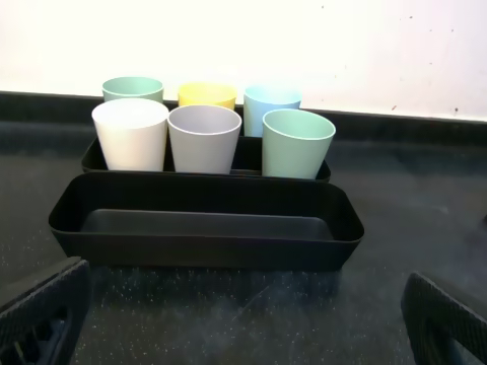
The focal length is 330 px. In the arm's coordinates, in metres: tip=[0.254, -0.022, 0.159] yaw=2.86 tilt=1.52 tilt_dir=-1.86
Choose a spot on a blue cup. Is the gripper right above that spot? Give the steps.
Blue cup: pixel (259, 102)
Spot straight below the gripper: below the image
Gap right in the image ≈ 0.016 m
Gap up in the image ≈ 0.333 m
Image right, in the arm's axes = (cos(yaw), sin(yaw)) = (cos(2.86), sin(2.86)) = (-0.961, 0.278)
Image up, in the arm's axes = (-sin(yaw), cos(yaw)) = (-0.278, -0.961)
Move = gap right × image right + gap up × image up = 0.016 × (-0.961, 0.278) + 0.333 × (-0.278, -0.961) = (-0.108, -0.316) m
New position = tip + move = (0.254, -0.022) + (-0.108, -0.316) = (0.146, -0.338) m
Distance to move = √((-0.108)² + (-0.316)²) = 0.334 m
Lined up (within 0.02 m)? 0.334 ≥ 0.02, so no
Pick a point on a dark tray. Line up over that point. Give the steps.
Dark tray: pixel (146, 219)
Spot straight below the gripper: below the image
Gap right in the image ≈ -0.088 m
Gap up in the image ≈ 0.199 m
Image right, in the arm's axes = (cos(yaw), sin(yaw)) = (cos(2.86), sin(2.86)) = (-0.961, 0.278)
Image up, in the arm's axes = (-sin(yaw), cos(yaw)) = (-0.278, -0.961)
Move = gap right × image right + gap up × image up = -0.088 × (-0.961, 0.278) + 0.199 × (-0.278, -0.961) = (0.029, -0.216) m
New position = tip + move = (0.254, -0.022) + (0.029, -0.216) = (0.283, -0.238) m
Distance to move = √(0.029² + (-0.216)²) = 0.218 m
Lined up already (within 0.02 m)? 0.218 ≥ 0.02, so no
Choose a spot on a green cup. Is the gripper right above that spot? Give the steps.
Green cup: pixel (292, 152)
Spot straight below the gripper: below the image
Gap right in the image ≈ 0.052 m
Gap up in the image ≈ 0.239 m
Image right, in the arm's axes = (cos(yaw), sin(yaw)) = (cos(2.86), sin(2.86)) = (-0.961, 0.278)
Image up, in the arm's axes = (-sin(yaw), cos(yaw)) = (-0.278, -0.961)
Move = gap right × image right + gap up × image up = 0.052 × (-0.961, 0.278) + 0.239 × (-0.278, -0.961) = (-0.116, -0.215) m
New position = tip + move = (0.254, -0.022) + (-0.116, -0.215) = (0.138, -0.237) m
Distance to move = √((-0.116)² + (-0.215)²) = 0.244 m
Lined up (within 0.02 m)? 0.244 ≥ 0.02, so no
